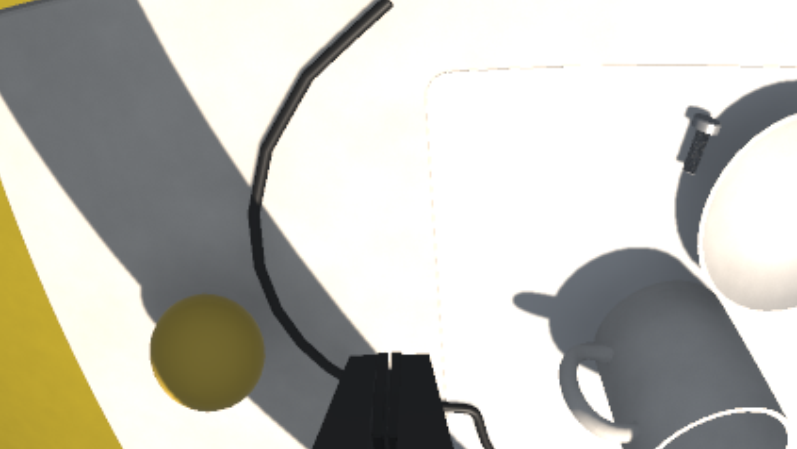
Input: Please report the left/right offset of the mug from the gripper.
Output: right by 0.130 m
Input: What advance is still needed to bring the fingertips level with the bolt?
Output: approximately 0.199 m
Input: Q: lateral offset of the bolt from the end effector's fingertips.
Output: right by 0.146 m
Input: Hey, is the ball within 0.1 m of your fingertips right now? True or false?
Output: false
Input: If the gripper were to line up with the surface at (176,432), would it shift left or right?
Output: left
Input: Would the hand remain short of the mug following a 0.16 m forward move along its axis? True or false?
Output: false
